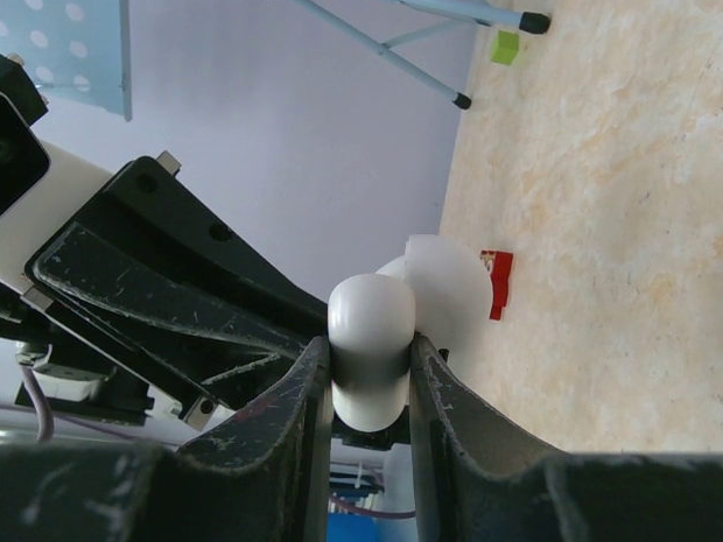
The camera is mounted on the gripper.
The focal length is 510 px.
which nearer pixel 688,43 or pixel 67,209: Pixel 67,209
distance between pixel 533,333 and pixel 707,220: 19.6 cm
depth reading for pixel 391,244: 87.2 cm
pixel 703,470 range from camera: 3.2 cm
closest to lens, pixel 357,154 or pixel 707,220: Pixel 707,220
